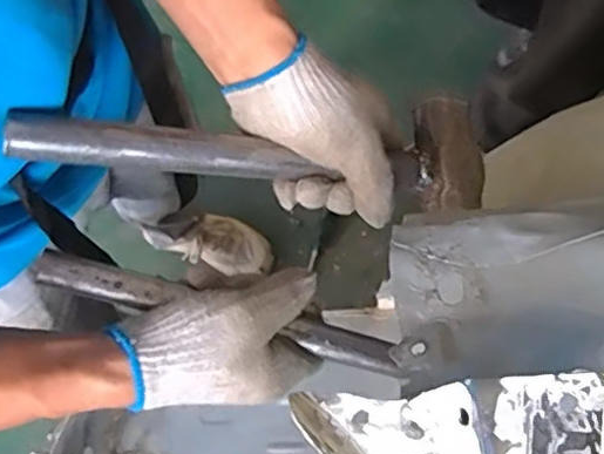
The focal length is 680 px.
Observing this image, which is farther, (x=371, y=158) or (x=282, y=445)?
(x=282, y=445)

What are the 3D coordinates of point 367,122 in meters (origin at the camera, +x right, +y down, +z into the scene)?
(0.041, -0.065, 0.424)

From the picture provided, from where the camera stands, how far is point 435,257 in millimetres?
282

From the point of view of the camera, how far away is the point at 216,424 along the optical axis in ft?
2.604

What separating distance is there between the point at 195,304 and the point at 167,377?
45 millimetres

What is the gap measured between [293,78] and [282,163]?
58 mm

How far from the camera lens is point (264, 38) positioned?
0.404m

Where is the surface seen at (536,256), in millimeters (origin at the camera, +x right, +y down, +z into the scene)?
(90, 11, 263)

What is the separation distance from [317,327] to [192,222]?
32.49 inches

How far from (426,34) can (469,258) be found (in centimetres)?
141.0

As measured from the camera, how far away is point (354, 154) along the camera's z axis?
420 millimetres

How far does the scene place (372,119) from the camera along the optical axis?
427 millimetres

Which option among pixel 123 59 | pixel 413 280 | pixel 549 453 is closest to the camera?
pixel 549 453

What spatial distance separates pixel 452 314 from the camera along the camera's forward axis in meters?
0.271

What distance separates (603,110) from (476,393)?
20.87 inches

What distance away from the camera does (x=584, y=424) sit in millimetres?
207

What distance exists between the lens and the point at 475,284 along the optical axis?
275 millimetres

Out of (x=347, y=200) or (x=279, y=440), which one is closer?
(x=347, y=200)

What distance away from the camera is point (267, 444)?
783 mm

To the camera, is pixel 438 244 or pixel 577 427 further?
pixel 438 244

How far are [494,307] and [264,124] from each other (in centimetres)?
20.7

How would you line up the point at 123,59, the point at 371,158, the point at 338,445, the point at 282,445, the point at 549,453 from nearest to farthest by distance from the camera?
1. the point at 549,453
2. the point at 338,445
3. the point at 371,158
4. the point at 123,59
5. the point at 282,445

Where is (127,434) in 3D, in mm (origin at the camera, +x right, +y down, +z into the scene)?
(-202, 240, 784)
